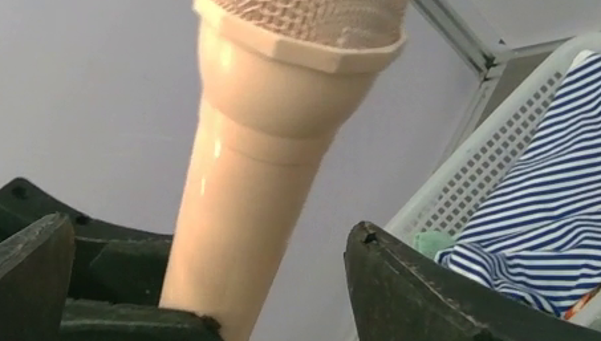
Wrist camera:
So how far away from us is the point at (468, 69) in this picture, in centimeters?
99.9 centimeters.

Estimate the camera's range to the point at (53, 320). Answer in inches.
5.1 inches.

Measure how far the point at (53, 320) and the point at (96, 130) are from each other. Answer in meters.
0.567 meters.

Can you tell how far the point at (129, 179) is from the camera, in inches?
26.8 inches.

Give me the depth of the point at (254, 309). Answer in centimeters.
17.5 centimeters.

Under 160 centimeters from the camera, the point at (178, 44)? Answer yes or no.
Yes.

